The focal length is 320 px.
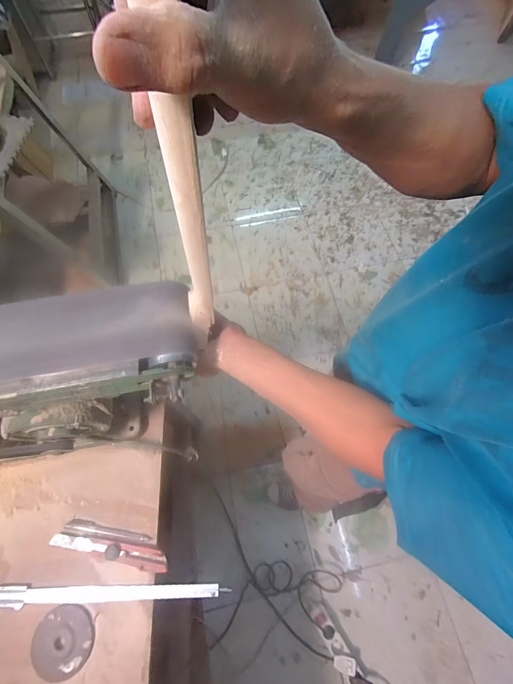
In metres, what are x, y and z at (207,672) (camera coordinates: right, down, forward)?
(-0.150, 1.004, 0.961)

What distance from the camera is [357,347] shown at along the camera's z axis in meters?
0.434

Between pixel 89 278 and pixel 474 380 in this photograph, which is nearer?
pixel 474 380

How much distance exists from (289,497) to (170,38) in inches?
48.14

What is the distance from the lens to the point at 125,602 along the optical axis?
49.0 cm

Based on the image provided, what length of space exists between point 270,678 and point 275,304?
133.3cm

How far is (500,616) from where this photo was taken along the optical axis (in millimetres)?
216

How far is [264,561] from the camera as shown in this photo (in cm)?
109.0

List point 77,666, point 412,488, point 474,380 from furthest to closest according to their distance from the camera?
point 77,666 > point 412,488 > point 474,380

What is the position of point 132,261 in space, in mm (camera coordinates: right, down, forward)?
(-582, -378, 1481)

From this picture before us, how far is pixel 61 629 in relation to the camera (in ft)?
1.548

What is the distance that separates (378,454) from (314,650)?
106.4cm

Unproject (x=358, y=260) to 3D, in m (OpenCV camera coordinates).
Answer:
(0.507, -0.404, 1.572)

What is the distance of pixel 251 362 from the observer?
16.16 inches

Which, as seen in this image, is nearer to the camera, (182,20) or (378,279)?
(182,20)

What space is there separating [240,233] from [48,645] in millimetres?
1561

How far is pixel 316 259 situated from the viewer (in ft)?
5.164

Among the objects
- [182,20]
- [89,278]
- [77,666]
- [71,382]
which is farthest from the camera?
[89,278]

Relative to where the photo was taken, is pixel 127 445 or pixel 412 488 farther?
pixel 127 445

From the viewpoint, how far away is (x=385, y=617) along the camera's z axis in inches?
41.15

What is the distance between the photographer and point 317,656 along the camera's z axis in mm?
981

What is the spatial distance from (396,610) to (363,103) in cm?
140.8

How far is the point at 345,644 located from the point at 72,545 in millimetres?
977
